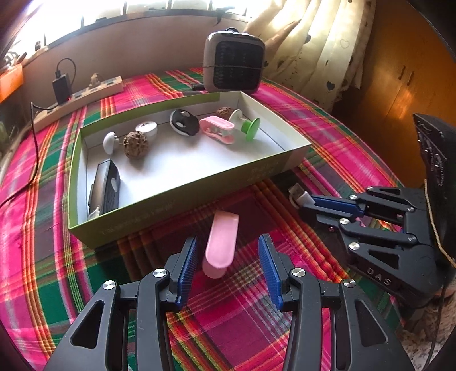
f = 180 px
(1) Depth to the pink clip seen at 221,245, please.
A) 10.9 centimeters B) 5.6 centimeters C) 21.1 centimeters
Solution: A) 10.9 centimeters
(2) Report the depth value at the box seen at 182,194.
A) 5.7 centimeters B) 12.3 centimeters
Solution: B) 12.3 centimeters
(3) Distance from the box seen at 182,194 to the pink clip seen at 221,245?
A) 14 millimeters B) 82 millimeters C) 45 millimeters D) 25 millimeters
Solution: C) 45 millimeters
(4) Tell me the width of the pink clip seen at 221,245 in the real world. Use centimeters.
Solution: 1.8 centimeters
